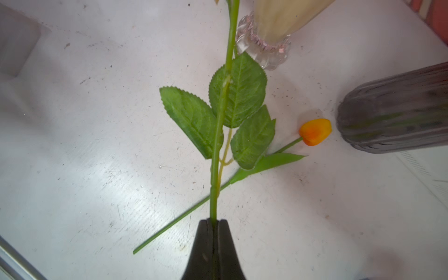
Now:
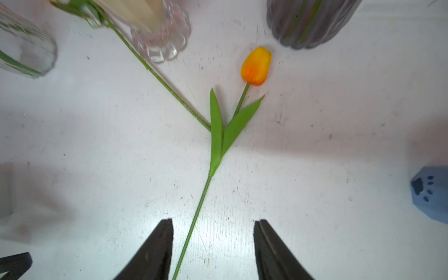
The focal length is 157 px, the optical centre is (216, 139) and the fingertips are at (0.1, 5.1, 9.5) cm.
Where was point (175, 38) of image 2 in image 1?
[272, 56]
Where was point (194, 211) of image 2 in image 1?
[198, 200]
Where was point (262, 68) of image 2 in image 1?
[320, 137]
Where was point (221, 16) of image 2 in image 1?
[311, 70]
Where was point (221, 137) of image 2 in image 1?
[258, 160]
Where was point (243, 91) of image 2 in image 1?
[294, 140]
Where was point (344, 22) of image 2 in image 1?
[388, 151]
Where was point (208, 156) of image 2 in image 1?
[236, 167]
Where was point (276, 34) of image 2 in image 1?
[339, 119]
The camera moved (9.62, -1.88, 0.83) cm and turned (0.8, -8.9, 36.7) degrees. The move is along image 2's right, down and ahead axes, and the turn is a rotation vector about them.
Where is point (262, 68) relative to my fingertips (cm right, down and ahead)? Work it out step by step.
Same point in image 1: (320, 137)
Lens distortion: small
With the camera's turn undone = (320, 137) rotated by (-0.8, 8.9, -36.7) degrees = (332, 62)
Parallax in x = 332 - 262 = 70 px
Pixels from centre = 332 - 216 = 116 px
Depth = (focal length * move right - pixels from centre * move ahead) / parallax = (157 * 9.62 - 116 * 0.83) / 70 = (1510.34 - 96.28) / 70 = 1414.06 / 70 = 20.2 cm
Right of the camera ~ 5.9 cm
Down from the camera ~ -8.5 cm
From the fingertips = (right, down, depth) - fingertips = (5.9, -8.5, 20.2) - (0.1, 5.1, 9.5) = (5.8, -13.6, 10.7) cm
Between the fingers? no
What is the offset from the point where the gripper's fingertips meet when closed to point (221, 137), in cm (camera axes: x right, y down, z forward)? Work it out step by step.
Same point in image 1: (258, 160)
Lens distortion: small
With the camera's turn undone = (258, 160) rotated by (-0.8, 8.9, -36.7) degrees = (289, 124)
Parallax in x = 289 - 221 = 68 px
Pixels from centre = 289 - 216 = 73 px
Depth = (focal length * move right - pixels from centre * move ahead) / parallax = (157 * 9.62 - 73 * 0.83) / 68 = (1510.34 - 60.59) / 68 = 1449.75 / 68 = 21.3 cm
Right of the camera = (x - centre x) * depth / focal length = (221 - 216) * 21.3 / 157 = 0.7 cm
Down from the camera = (y - centre y) * depth / focal length = (137 - 139) * 21.3 / 157 = -0.3 cm
From the fingertips = (right, down, depth) - fingertips = (0.7, -0.3, 21.3) - (0.1, 5.1, 9.5) = (0.6, -5.4, 11.8) cm
Between the fingers? no
